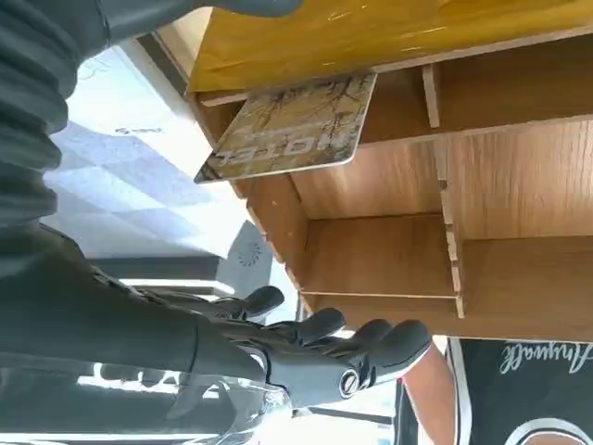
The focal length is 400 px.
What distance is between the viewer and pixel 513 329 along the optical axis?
0.219m

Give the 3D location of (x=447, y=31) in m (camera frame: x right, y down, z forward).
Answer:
(0.051, -0.065, 0.131)

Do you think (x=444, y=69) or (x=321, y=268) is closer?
(x=444, y=69)

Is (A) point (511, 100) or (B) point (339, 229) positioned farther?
(B) point (339, 229)

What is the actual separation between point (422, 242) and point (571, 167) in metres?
0.088

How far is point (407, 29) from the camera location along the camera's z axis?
0.139 meters

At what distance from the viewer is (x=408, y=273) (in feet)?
0.767

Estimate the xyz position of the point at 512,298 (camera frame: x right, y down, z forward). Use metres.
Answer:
(0.127, 0.045, 0.225)

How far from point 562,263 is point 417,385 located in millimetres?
666

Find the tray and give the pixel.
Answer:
(536, 184)

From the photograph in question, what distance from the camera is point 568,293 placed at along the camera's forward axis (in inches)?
8.42

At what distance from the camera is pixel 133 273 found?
3.752 m

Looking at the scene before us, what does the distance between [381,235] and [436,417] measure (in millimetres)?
687

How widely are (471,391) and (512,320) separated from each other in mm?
692

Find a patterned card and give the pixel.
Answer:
[291,130]

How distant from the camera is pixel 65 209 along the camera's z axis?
113.71 inches

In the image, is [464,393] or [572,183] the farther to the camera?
[464,393]

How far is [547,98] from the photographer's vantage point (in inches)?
5.51

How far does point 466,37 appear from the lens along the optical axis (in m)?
0.129
